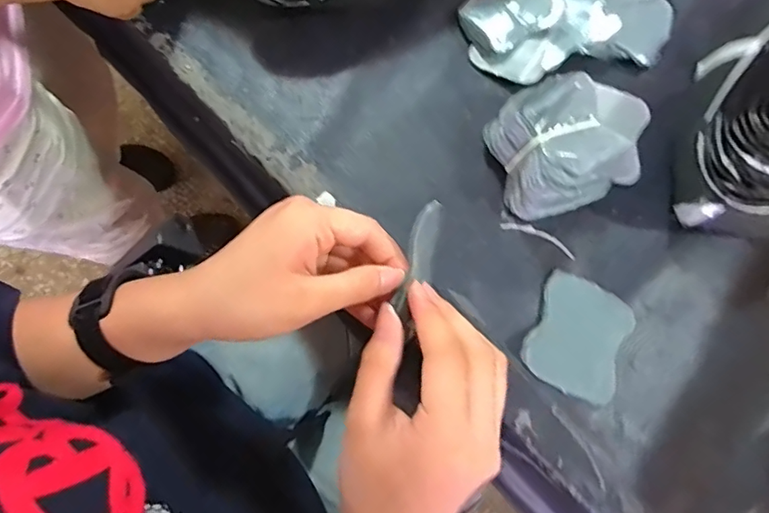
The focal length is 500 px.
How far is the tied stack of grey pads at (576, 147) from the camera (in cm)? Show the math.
Edge pixels: (491, 157), (647, 106)
Physical size ≈ 11.7 cm
Apparent size = √((647 − 491)² + (157 − 106)²) = 164 px
Distance = focal length × physical size / apparent size = 500 × 11.7 / 164 = 35.7 cm
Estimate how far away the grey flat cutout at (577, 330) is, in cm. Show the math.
Edge pixels: (600, 286), (559, 391)
Physical size ≈ 8.0 cm
Apparent size = √((600 − 559)² + (391 − 286)²) = 113 px
Distance = focal length × physical size / apparent size = 500 × 8.0 / 113 = 35.4 cm
